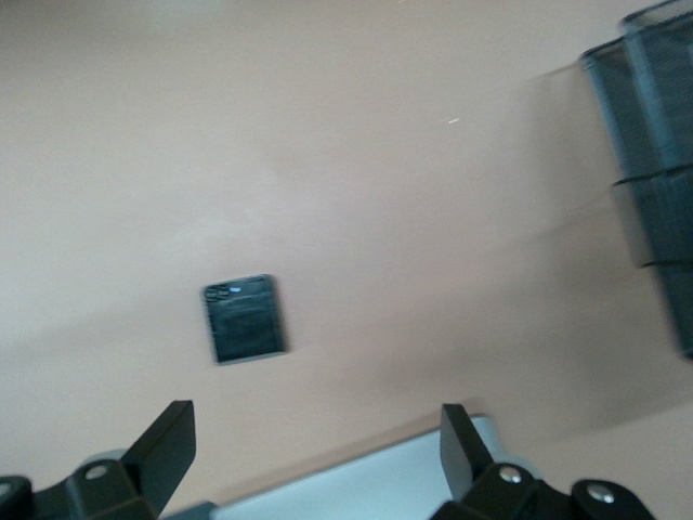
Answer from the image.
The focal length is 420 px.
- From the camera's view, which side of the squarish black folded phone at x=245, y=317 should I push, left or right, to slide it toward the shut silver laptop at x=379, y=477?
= left
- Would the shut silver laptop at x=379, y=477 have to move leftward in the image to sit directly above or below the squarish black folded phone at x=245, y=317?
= yes
